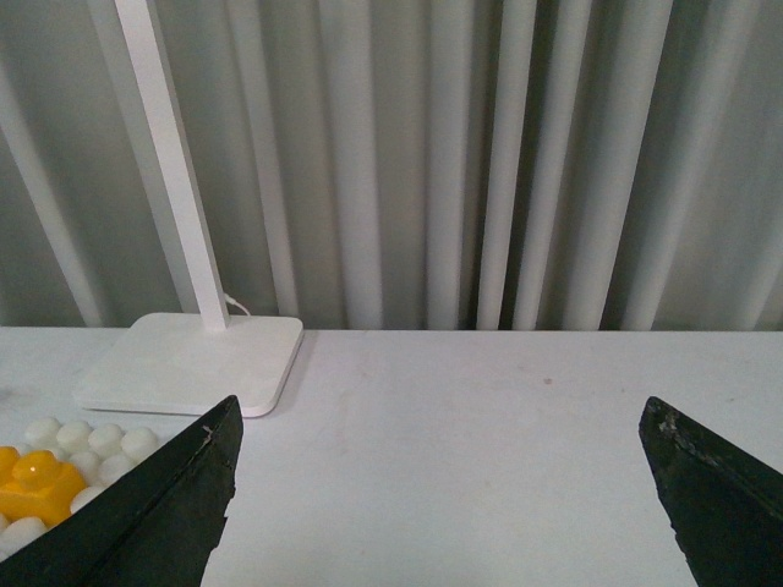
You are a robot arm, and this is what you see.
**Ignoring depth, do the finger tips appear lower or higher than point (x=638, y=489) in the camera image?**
higher

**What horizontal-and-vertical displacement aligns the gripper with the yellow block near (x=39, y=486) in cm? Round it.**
left by 26 cm, then down by 22 cm

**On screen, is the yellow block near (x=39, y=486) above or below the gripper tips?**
below

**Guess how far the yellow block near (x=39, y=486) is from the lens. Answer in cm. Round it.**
34 cm

